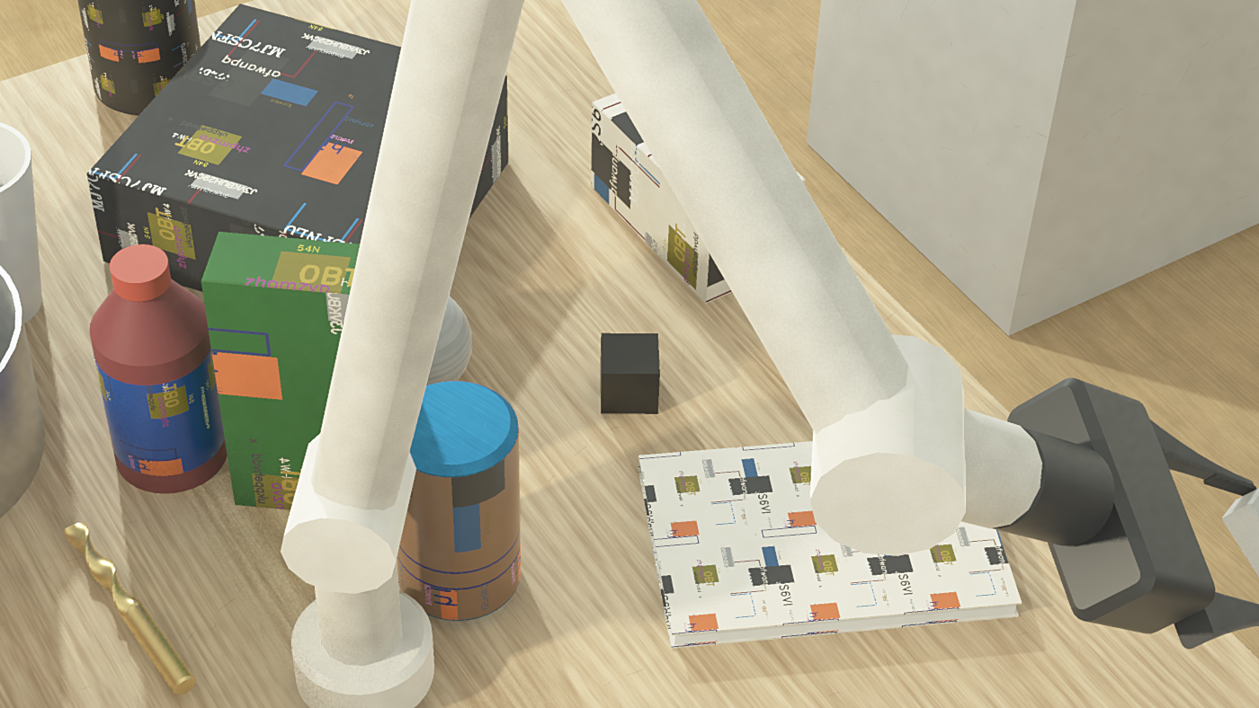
How far does the cube at pixel (629, 373) sit from the bottle at pixel (157, 376)? A rough figure will do. Tell me briefly. 0.27 m
Quick one: depth of the bottle at pixel (157, 376)? A rough figure will do. Tell me briefly. Somewhere near 1.18 m.
Find the distance between the cube at pixel (629, 373) and the camera. A rough figure will do. Tell me briefly. It's about 1.27 m away.
is the surface at (778, 226) further away than 2 m from cam No.
What distance is the book at pixel (785, 566) from the camera at? A rough figure will do. Tell me briefly. That's 1.20 m.
dist the surface at (457, 579) to the book at pixel (785, 566)? A rough figure will do. Tell me briefly. Around 0.18 m.
